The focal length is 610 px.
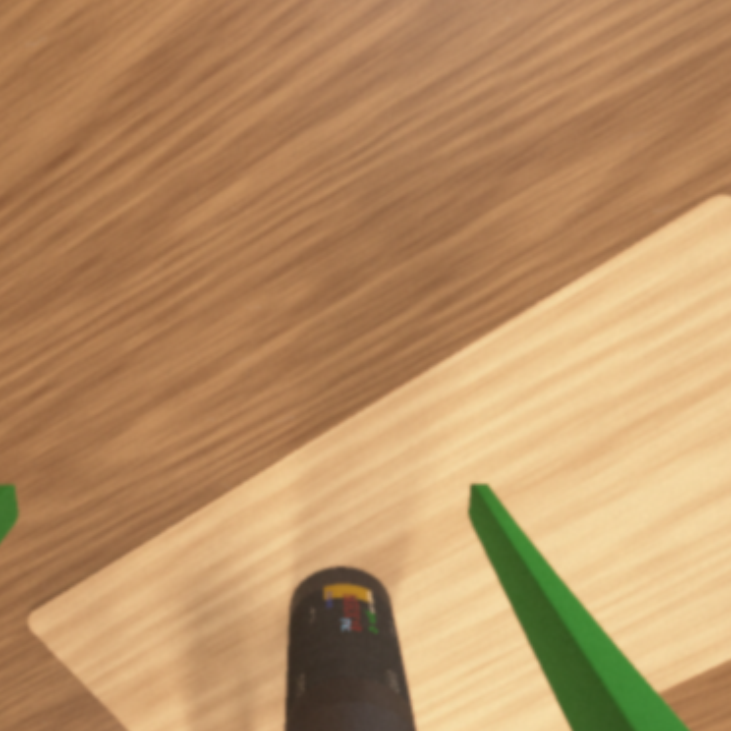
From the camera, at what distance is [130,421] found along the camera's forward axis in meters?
0.290

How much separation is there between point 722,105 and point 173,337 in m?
0.257

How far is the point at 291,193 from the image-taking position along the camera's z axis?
0.866 feet

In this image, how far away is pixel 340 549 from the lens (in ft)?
1.053

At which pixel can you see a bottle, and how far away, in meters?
[348, 722], 0.239 meters

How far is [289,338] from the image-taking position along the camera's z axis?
11.20 inches

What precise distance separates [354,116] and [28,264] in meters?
0.160

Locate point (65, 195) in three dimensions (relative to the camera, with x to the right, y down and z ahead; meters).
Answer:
(-0.132, -0.075, 0.254)

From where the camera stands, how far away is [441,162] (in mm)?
267

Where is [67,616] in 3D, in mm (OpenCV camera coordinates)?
(-163, 136, 319)

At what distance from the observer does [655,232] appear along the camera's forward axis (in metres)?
0.284

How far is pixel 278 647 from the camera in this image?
0.337 metres

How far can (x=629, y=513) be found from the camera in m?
0.329
